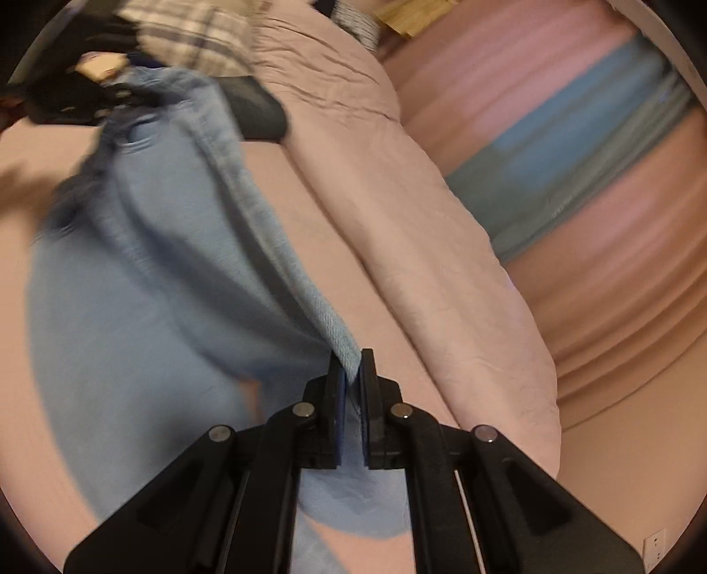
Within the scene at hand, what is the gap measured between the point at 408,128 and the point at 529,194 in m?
0.492

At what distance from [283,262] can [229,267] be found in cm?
2.8

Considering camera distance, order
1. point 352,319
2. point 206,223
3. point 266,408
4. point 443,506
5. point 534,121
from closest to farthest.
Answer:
1. point 443,506
2. point 206,223
3. point 266,408
4. point 352,319
5. point 534,121

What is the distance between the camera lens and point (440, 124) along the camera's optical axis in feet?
2.767

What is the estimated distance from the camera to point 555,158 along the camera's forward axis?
68.7 cm

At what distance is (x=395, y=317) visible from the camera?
0.298m

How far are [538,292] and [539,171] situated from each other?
0.432 metres

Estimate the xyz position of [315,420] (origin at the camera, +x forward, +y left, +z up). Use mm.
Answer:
(67, 10, -35)

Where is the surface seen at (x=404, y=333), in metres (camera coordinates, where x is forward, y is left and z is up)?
(0.294, -0.055, -0.049)

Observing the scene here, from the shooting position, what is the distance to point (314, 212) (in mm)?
304

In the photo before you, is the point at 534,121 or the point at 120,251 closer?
the point at 120,251

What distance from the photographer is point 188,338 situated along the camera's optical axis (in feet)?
0.428

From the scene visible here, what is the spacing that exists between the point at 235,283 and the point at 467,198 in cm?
93.1

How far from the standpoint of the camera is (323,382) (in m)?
0.087

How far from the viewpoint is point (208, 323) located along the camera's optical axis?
0.134m

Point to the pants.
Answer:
(146,247)

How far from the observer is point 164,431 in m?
0.100

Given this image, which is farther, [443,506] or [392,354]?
[392,354]
